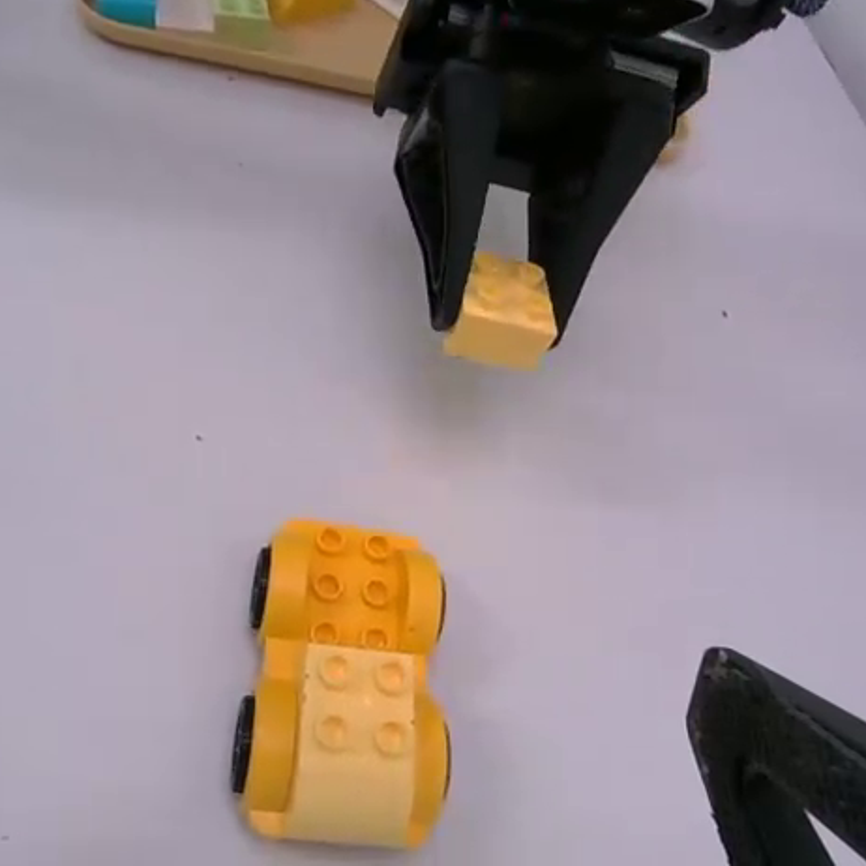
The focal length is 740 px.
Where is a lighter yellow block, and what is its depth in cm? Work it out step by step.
Pixel: (505, 327)
Opposite edges: (464, 302), (555, 326)
Size in pixels = √((555 - 464)² + (326 - 302)²) = 94 px
Actual size ≈ 3.0 cm
Depth = focal length · actual size / size in pixels = 740 · 3.0 / 94 = 23.6 cm
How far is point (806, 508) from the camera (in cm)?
32.1
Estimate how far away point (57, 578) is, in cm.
24.1
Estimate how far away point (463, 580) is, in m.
0.269
